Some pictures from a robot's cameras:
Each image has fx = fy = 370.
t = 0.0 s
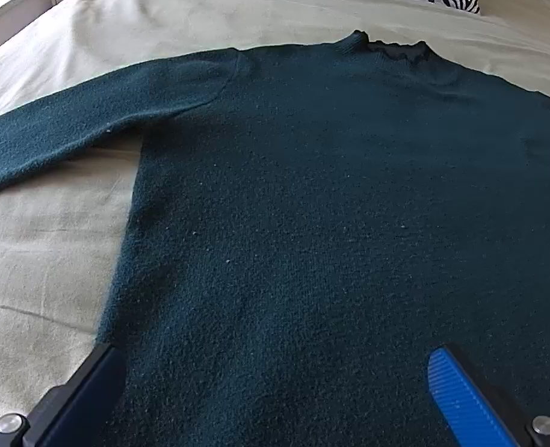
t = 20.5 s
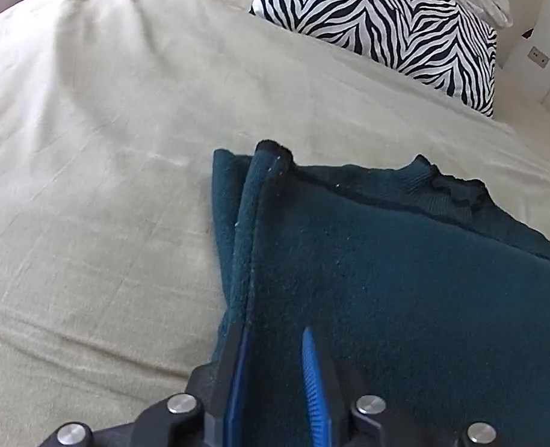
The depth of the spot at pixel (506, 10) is 802 mm.
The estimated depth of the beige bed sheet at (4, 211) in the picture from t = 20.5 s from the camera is 183 mm.
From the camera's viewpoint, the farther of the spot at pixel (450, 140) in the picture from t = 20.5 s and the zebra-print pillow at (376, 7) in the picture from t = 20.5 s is the zebra-print pillow at (376, 7) in the picture from t = 20.5 s.
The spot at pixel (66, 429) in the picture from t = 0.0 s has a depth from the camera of 65 mm.
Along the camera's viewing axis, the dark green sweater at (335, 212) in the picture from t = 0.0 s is 235 mm out.
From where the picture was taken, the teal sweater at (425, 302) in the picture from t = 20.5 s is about 232 mm away.
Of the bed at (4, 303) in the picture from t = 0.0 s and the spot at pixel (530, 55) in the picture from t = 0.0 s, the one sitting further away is the spot at pixel (530, 55) in the picture from t = 0.0 s.
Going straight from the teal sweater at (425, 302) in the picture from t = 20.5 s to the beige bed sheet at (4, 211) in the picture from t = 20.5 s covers 281 mm.
